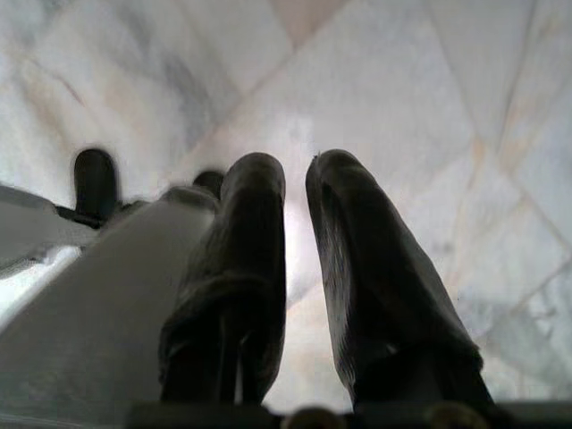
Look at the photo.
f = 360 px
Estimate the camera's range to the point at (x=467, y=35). 0.611m
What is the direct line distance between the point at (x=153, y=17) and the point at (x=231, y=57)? 0.134m
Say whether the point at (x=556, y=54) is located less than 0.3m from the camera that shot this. no
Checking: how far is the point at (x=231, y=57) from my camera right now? 0.582m
